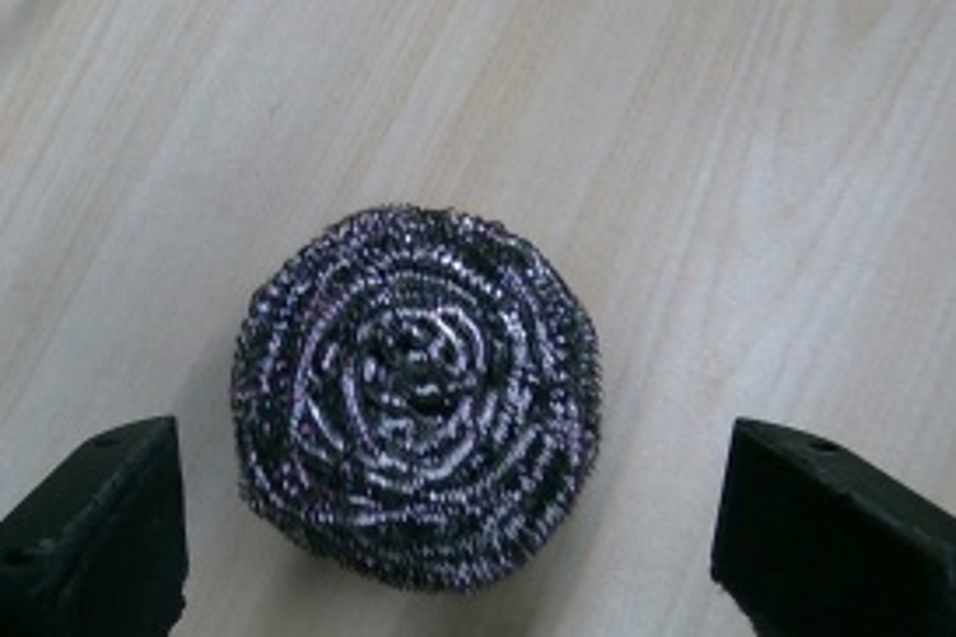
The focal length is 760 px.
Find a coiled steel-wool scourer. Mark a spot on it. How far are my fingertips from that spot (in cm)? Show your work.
Where the fingertips would meet: pixel (450, 467), depth ≈ 11.4 cm
Coiled steel-wool scourer: pixel (418, 376), depth ≈ 10.5 cm
Forward = object depth - fingertip depth = 10.5 - 11.4 = -0.9 cm
Right of the fingertips ≈ -0.5 cm
Down from the fingertips ≈ -1.3 cm
Total distance = √(forward² + right² + down²) = √((-0.9)² + (-0.5)² + (-1.3)²) = 1.7 cm
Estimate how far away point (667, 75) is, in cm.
15.6
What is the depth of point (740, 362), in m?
0.15
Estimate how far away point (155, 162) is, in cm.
15.0
